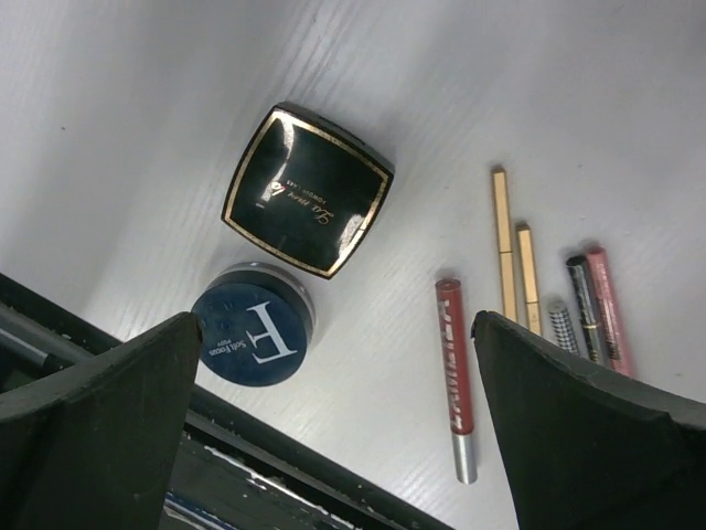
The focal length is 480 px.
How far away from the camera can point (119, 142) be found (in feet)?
0.774

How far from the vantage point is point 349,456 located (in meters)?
0.305

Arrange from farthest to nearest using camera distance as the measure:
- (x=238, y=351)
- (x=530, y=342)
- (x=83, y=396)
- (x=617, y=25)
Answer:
(x=238, y=351), (x=617, y=25), (x=530, y=342), (x=83, y=396)

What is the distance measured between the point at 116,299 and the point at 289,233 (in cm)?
12.4

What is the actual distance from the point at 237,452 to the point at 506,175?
0.797ft

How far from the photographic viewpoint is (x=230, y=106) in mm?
223

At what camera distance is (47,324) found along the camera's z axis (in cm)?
30.1

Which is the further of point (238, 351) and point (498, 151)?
point (238, 351)

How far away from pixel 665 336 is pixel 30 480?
10.87 inches

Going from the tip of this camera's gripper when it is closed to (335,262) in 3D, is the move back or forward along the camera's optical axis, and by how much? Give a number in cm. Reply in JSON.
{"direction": "forward", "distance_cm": 8.1}

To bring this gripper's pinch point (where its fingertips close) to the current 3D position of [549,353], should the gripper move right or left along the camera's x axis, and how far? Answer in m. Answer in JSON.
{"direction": "right", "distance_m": 0.049}

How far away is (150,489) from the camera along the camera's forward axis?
0.357 ft

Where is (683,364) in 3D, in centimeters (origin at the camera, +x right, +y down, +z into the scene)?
(17.4, 5.3, 25.4)

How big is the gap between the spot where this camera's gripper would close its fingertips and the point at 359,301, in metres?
0.110

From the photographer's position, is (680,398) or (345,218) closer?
(680,398)

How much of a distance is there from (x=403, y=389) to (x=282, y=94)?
0.174m

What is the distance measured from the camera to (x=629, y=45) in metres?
0.197

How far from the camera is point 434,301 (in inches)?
9.99

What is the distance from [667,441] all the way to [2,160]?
30.2 cm

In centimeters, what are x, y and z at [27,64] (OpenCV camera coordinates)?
(-15.7, -9.7, 22.4)

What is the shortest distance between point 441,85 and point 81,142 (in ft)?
0.591

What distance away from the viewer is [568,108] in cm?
20.9

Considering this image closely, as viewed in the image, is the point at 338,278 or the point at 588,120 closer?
the point at 588,120

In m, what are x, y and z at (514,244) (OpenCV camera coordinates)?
(0.079, -0.010, 0.235)

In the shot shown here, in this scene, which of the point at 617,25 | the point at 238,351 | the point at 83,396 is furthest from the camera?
the point at 238,351

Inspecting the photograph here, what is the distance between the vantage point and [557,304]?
245 mm

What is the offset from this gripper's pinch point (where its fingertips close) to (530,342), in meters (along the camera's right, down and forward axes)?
(0.047, 0.001, -0.037)
